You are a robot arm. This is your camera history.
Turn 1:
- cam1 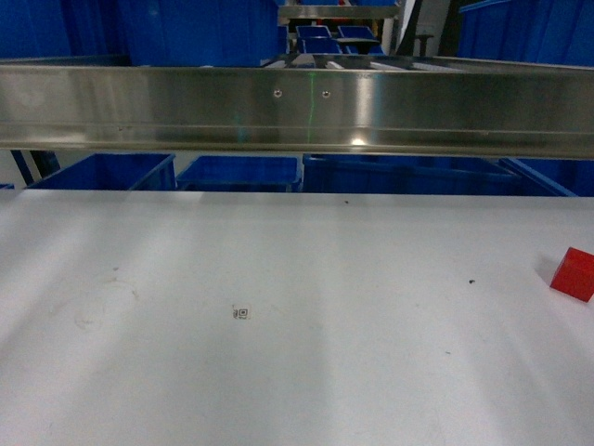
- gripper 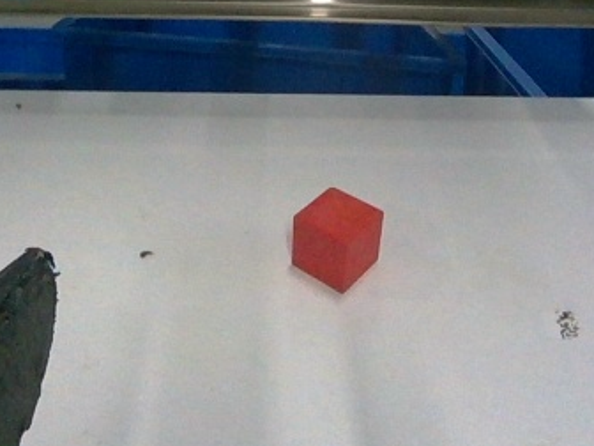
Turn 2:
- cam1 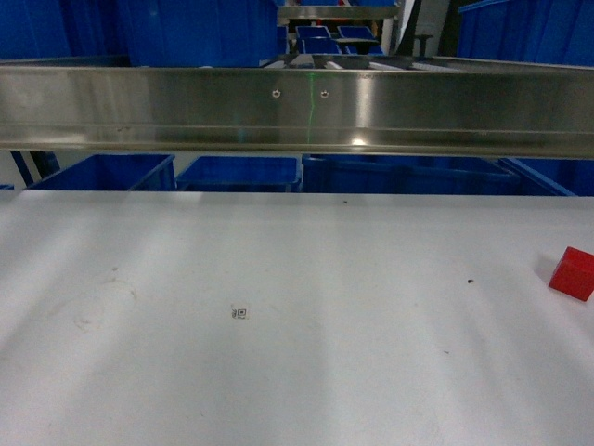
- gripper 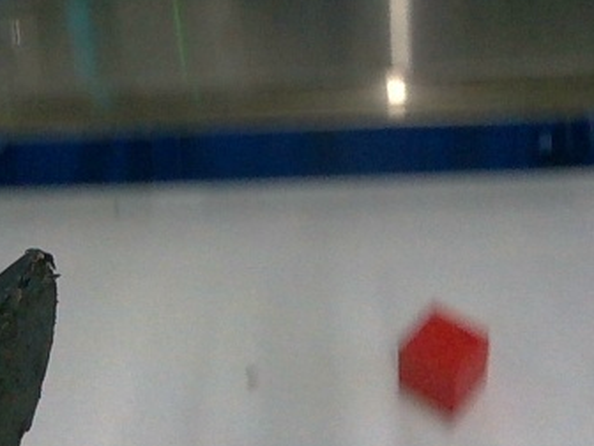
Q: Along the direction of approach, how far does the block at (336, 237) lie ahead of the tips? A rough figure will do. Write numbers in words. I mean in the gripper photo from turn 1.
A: Twenty centimetres
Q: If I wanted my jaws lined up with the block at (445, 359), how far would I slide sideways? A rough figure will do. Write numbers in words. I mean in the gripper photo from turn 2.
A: Seven centimetres right
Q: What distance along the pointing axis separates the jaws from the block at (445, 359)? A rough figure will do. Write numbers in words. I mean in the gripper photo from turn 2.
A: Seventeen centimetres
